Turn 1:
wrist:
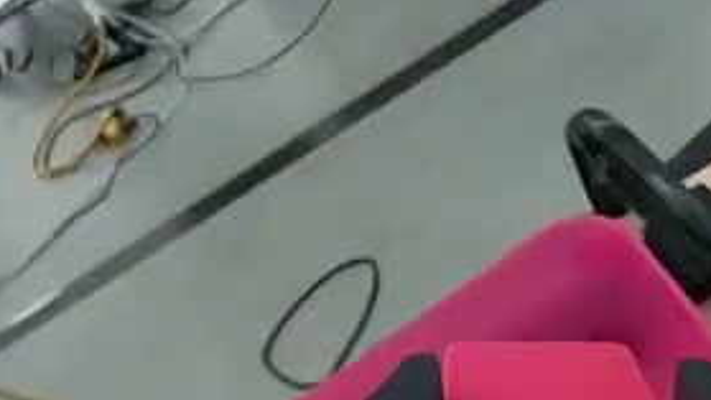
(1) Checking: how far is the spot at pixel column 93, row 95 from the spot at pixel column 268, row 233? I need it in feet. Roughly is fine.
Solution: 3 ft
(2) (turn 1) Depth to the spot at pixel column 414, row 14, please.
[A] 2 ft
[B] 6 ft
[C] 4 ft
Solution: B
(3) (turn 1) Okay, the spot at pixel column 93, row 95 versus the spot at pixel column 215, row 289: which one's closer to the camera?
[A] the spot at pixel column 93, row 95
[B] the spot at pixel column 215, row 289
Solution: B
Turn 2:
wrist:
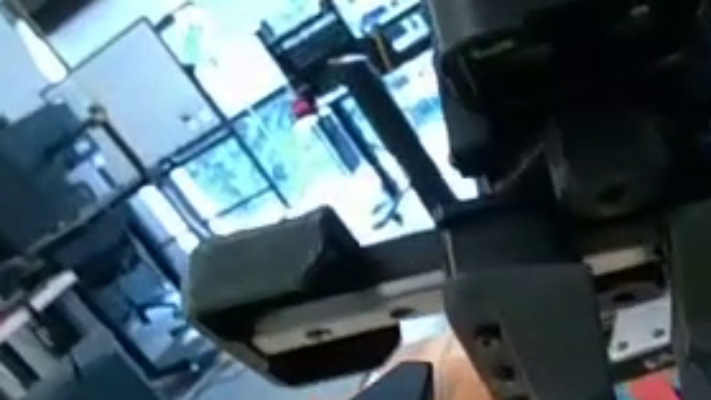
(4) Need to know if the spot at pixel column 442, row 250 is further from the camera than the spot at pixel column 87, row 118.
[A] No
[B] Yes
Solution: A
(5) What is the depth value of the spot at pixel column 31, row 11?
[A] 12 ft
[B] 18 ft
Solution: B
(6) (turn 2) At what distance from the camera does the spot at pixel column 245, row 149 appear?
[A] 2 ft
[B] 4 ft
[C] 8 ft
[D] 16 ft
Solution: D
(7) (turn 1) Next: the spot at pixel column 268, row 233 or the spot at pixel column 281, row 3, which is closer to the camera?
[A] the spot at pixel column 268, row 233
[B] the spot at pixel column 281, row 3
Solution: A
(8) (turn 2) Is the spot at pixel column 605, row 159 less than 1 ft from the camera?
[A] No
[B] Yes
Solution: B
